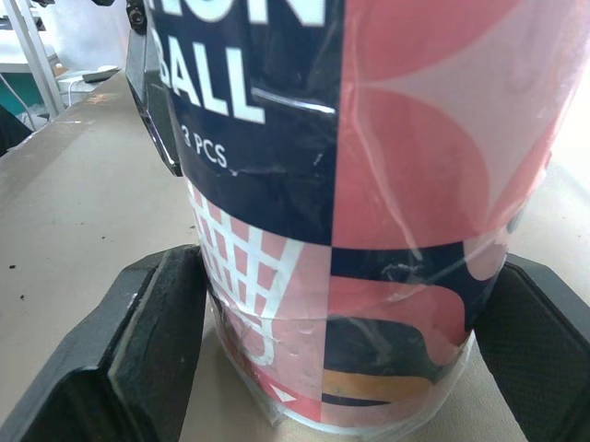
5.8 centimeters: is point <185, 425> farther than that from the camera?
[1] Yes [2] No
1
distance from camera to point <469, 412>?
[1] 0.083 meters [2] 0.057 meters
1
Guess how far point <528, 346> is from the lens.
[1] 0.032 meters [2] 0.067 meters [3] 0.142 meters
2
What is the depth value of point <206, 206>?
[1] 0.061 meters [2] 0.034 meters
1
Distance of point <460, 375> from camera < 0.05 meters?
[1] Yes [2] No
2
